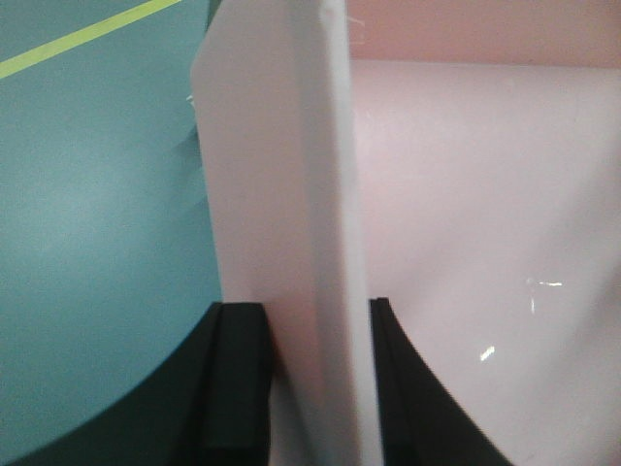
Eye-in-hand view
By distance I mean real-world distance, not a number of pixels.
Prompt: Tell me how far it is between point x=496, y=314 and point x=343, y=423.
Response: 17.3 cm

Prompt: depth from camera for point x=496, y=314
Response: 23.1 cm

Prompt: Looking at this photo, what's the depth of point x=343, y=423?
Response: 8.2 cm

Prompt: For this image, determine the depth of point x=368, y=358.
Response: 7.9 cm

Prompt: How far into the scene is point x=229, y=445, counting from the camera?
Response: 7.3 cm

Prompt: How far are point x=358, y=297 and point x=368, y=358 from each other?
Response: 1.0 cm

